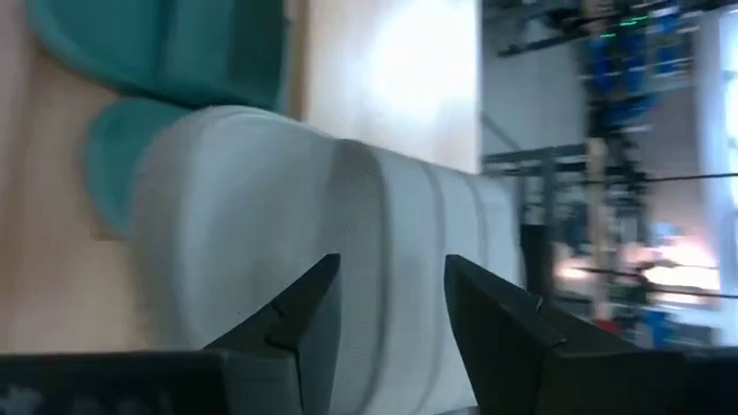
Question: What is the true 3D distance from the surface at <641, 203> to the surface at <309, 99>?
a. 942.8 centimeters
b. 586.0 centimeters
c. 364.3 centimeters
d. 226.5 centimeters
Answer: c

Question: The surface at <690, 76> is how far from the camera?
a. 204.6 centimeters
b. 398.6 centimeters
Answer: b

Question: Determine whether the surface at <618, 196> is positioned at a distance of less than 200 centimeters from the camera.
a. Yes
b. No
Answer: b

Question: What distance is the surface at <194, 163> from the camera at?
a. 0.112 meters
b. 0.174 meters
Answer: a

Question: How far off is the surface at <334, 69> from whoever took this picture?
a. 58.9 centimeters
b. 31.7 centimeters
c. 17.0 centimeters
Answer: c

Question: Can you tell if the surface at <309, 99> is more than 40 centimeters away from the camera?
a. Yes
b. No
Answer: b

